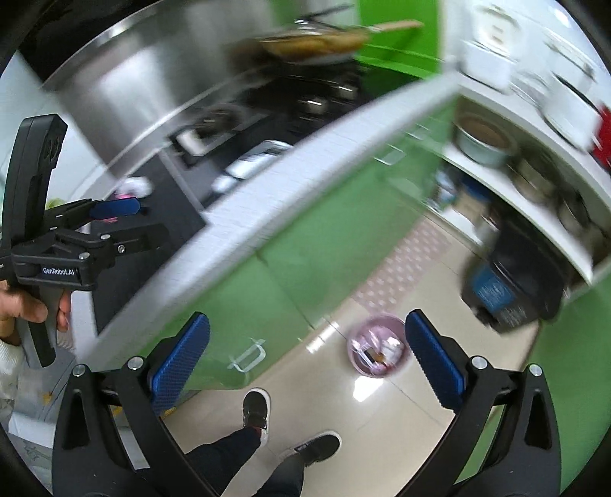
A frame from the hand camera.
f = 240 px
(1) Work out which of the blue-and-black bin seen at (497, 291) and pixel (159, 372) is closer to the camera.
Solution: Pixel (159, 372).
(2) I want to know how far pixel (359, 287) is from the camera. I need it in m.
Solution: Roughly 1.044 meters.
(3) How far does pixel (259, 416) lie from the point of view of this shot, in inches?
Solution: Roughly 30.5 inches.
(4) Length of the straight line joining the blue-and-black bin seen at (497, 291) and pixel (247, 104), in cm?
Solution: Roughly 105.4 centimeters.
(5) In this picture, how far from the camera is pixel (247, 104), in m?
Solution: Roughly 0.542 meters.
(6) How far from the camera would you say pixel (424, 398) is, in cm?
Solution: Roughly 73.1 centimeters.
